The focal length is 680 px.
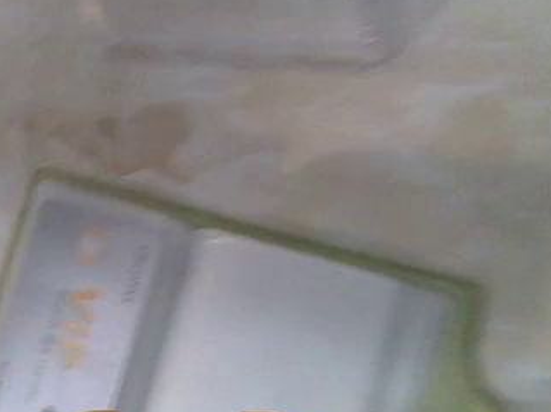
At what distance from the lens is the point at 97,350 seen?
0.209 meters

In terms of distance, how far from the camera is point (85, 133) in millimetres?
240

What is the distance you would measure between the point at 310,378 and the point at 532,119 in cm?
9.1

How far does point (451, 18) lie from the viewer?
0.652 ft

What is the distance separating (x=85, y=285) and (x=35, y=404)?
44 mm

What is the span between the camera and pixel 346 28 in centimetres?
20.9

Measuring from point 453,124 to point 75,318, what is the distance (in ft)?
0.425

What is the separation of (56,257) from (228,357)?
0.071 meters

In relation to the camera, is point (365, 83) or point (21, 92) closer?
point (365, 83)

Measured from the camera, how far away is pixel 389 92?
0.662ft

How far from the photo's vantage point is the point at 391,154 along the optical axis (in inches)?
7.81

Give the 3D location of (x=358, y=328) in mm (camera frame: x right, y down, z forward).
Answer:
(22, 33, 192)

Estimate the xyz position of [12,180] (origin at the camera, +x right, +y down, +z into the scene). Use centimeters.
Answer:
(-10.0, -1.0, 24.9)

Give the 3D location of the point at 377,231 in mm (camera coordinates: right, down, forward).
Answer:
(28, 7, 196)

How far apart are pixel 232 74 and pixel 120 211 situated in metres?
0.058

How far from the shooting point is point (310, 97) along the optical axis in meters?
0.211

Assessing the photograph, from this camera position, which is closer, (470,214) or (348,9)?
(470,214)

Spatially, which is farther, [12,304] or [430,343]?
[12,304]

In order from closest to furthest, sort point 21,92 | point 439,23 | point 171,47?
point 439,23 < point 171,47 < point 21,92

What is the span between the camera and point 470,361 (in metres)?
0.181

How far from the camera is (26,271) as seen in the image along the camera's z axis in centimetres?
23.2

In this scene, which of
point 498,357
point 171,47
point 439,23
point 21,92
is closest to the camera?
point 498,357

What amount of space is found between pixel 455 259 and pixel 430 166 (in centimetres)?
2.6
